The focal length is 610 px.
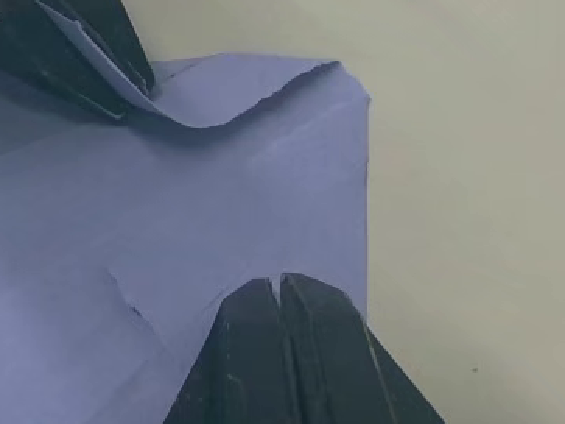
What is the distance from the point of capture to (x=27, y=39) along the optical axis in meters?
0.115

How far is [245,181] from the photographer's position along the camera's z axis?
0.115m

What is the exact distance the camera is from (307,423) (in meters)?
0.063

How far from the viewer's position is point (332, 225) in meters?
0.114

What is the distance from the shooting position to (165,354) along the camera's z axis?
0.312ft

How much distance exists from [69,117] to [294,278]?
0.211 feet

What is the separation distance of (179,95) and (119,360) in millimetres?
56

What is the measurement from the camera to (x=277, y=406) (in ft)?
0.207

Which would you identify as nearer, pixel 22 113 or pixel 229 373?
pixel 229 373

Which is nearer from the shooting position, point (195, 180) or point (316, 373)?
point (316, 373)

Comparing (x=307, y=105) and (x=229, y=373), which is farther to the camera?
(x=307, y=105)

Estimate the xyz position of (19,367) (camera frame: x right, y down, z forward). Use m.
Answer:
(-0.039, 0.023, 0.087)

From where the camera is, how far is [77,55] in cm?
12.1

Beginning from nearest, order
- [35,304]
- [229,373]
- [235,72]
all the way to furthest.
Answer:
[229,373], [35,304], [235,72]

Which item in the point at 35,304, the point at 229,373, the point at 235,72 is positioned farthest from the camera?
the point at 235,72

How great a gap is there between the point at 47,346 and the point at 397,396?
0.053 m

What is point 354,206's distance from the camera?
118 millimetres

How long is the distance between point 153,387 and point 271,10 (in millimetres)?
98

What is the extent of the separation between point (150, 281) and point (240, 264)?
0.051ft

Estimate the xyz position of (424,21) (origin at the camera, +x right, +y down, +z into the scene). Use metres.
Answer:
(0.034, -0.046, 0.153)

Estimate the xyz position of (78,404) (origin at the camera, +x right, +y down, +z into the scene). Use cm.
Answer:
(-3.1, 2.9, 8.9)

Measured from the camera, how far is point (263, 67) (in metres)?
0.130
